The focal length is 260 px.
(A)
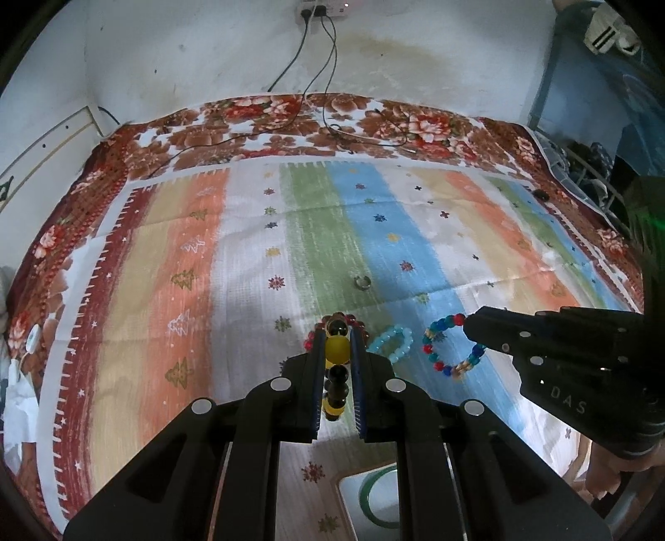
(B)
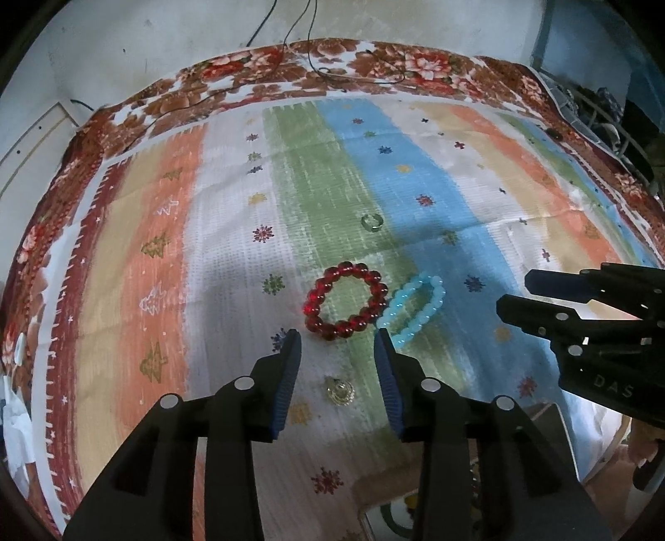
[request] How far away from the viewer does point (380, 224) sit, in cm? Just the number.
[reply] 26.7
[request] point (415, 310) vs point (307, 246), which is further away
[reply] point (307, 246)
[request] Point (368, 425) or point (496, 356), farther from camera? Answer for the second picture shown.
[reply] point (496, 356)
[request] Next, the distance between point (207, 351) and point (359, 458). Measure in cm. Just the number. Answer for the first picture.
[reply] 20.2
